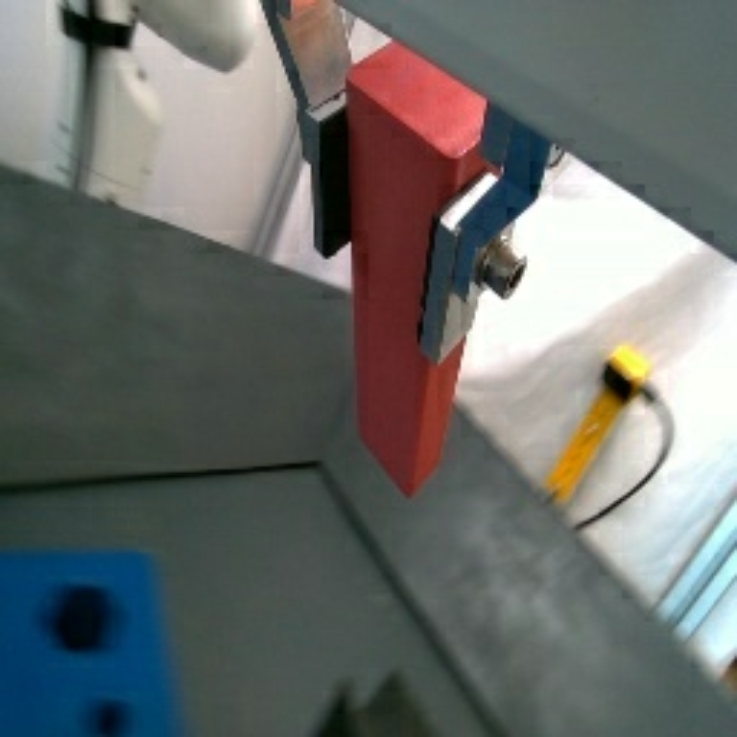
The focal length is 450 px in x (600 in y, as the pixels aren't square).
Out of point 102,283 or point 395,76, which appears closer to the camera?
point 395,76

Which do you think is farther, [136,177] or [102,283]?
[136,177]

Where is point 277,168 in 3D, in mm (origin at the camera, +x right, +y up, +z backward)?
(-195, 363, -1071)

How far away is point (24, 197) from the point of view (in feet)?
1.28

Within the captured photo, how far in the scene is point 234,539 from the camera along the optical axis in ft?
1.55

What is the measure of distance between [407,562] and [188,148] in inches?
30.28

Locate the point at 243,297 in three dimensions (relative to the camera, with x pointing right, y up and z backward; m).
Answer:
(-0.147, 0.069, -0.568)

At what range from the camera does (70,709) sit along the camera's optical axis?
0.24 meters

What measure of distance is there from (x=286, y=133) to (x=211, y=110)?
182 millimetres

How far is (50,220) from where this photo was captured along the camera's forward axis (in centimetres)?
40.5

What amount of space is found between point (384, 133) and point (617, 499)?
0.65 meters

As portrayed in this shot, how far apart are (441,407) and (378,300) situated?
0.160 feet

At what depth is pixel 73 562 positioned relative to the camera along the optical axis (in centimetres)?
30.1

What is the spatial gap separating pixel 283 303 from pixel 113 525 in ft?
0.99

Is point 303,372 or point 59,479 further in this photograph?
point 303,372

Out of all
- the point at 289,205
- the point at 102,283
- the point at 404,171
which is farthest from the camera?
the point at 289,205

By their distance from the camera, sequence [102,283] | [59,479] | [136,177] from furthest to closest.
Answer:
[136,177] → [102,283] → [59,479]

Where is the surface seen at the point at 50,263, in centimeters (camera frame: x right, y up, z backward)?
(-27.9, 7.3, -40.2)

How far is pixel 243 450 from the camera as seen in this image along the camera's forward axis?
1.813 ft

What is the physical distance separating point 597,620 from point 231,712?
0.41 metres

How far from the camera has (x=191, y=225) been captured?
1.00m

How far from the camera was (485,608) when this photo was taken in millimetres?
532

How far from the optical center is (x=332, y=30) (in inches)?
4.79
